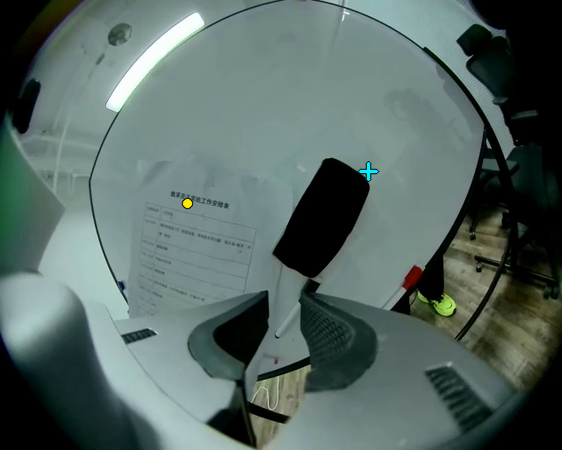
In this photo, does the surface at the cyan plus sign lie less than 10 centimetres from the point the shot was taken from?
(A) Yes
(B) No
B
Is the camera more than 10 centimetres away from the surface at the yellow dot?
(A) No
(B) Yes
B
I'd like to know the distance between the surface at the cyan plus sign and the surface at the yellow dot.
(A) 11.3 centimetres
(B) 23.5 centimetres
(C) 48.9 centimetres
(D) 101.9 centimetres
B
